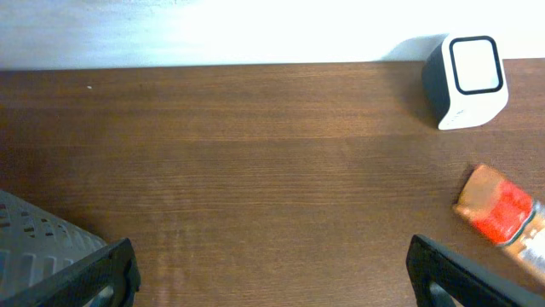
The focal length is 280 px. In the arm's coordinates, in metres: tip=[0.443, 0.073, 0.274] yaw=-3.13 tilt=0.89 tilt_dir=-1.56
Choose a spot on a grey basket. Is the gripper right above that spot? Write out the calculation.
Grey basket: pixel (44, 243)
Spot straight below the gripper: (270, 274)
Offset right in the image ≈ -0.180 m
Offset up in the image ≈ 0.016 m
Image right, in the arm's axes = (cos(yaw), sin(yaw)) = (cos(-3.13), sin(-3.13)) = (-1.000, -0.012)
Image up, in the arm's axes = (-sin(yaw), cos(yaw)) = (0.012, -1.000)
Move = offset right × image right + offset up × image up = -0.180 × (-1.000, -0.012) + 0.016 × (0.012, -1.000) = (0.180, -0.014) m
New position = tip + move = (0.443, 0.073) + (0.180, -0.014) = (0.623, 0.059) m
Length of the move = √(0.180² + (-0.014)²) = 0.181 m
Lined up (within 0.02 m)? 0.181 ≥ 0.02, so no
